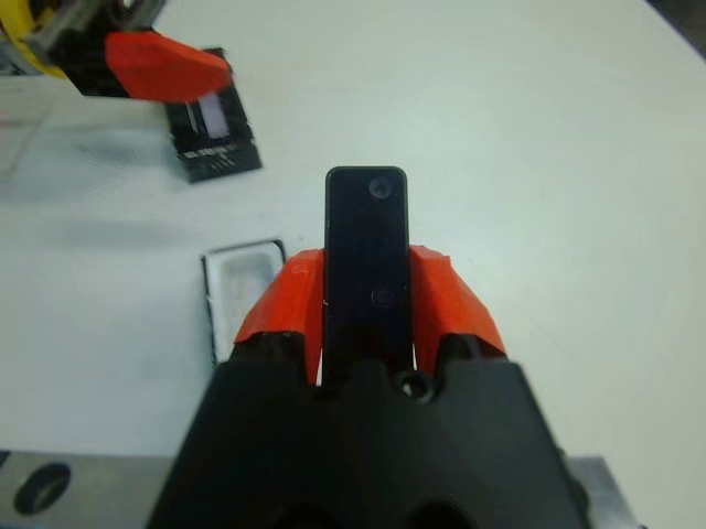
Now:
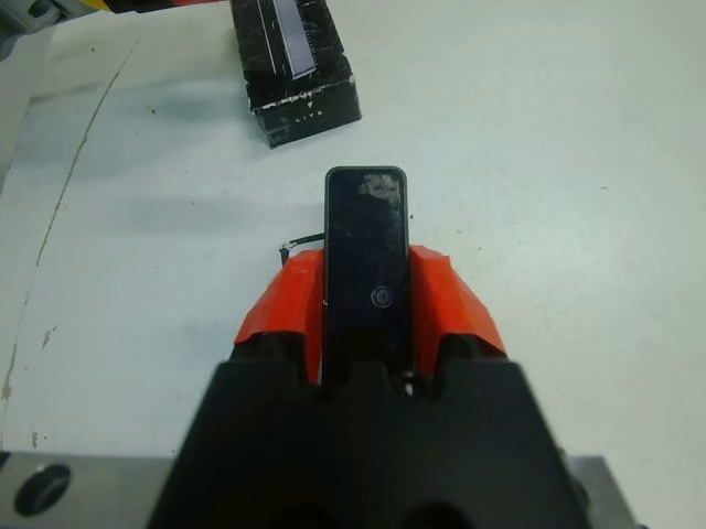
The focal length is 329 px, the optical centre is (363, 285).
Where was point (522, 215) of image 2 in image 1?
hidden
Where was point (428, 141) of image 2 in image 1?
[311, 186]
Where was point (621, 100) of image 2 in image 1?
[430, 167]
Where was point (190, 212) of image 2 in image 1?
[120, 231]
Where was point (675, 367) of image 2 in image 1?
hidden
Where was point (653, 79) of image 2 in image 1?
[450, 154]
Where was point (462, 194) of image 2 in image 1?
hidden
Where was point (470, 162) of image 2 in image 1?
hidden
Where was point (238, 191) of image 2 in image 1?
[163, 216]
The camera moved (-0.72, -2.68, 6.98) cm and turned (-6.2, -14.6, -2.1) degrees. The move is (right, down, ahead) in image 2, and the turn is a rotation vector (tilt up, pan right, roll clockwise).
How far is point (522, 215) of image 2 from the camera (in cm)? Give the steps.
Match in image 1: hidden, so can't triangulate
Depth ≈ 15.2 cm
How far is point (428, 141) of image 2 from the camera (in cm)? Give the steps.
Match in image 1: (311, 186)
Lens distortion: small
With the camera's turn undone = (311, 186) rotated by (6.2, 14.6, 2.1) degrees = (400, 146)
Parallax in x = 400 - 428 = -28 px
Pixels from centre = 400 - 363 = 37 px
Depth = (focal length · move right - pixels from centre · move ahead) / parallax = (329 · (-0.72) - 37 · 6.98) / (-28) = (-236.88 - 258.26) / (-28) = -495.14 / (-28) = 17.7 cm
